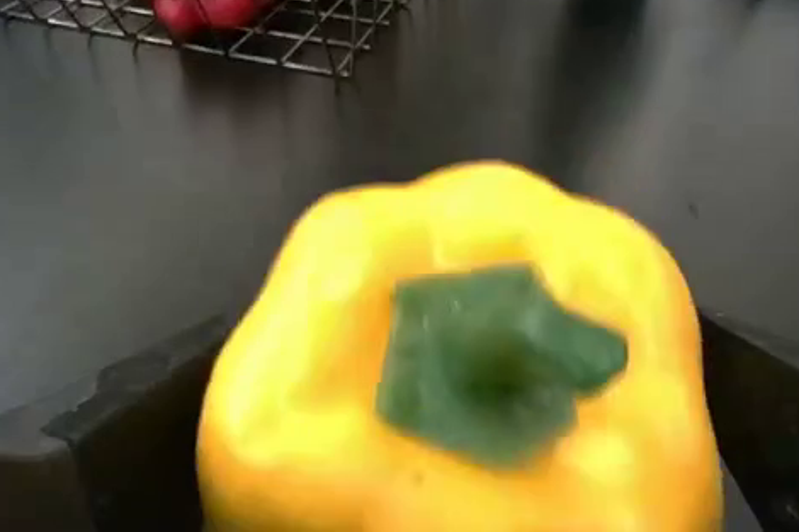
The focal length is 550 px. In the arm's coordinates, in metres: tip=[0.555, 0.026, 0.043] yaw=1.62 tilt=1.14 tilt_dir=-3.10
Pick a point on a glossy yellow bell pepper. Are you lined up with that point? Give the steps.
Glossy yellow bell pepper: at (317, 463)
Going straight down, the gripper lands at: (472, 328)
Error right in the picture ~ -0.023 m
Error up in the picture ~ -0.037 m
Picture right, in the arm's axes = (cos(yaw), sin(yaw)) = (cos(1.62), sin(1.62)) = (-0.049, 0.999)
Picture up, in the arm's axes = (-sin(yaw), cos(yaw)) = (-0.999, -0.049)
Move = error right * picture right + error up * picture up = -0.023 * (-0.049, 0.999) + (-0.037) * (-0.999, -0.049) = (0.038, -0.021) m
New position = tip + move = (0.555, 0.026) + (0.038, -0.021) = (0.593, 0.005) m
Distance to move = sqrt(0.038**2 + (-0.021)**2) = 0.043 m
Lined up (within 0.02 m)? 0.043 >= 0.02, so no
